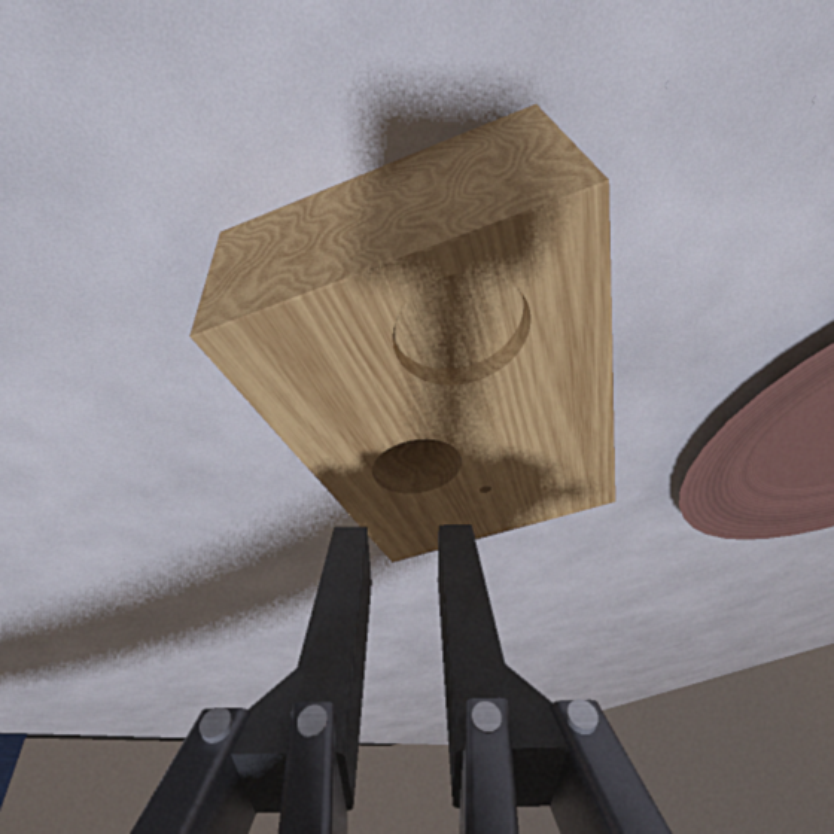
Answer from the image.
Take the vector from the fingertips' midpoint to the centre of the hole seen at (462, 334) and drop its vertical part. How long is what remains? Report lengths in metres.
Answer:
Roughly 0.041 m
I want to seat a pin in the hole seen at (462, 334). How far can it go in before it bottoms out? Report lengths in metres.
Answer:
Roughly 0.007 m
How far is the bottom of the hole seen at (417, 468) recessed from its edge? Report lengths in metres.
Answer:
Roughly 0.022 m
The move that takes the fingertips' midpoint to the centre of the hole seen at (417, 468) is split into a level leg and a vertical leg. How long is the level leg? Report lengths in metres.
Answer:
Roughly 0.023 m
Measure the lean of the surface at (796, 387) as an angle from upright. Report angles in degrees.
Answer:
Roughly 80°
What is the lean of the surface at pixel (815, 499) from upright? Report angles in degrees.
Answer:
Roughly 72°
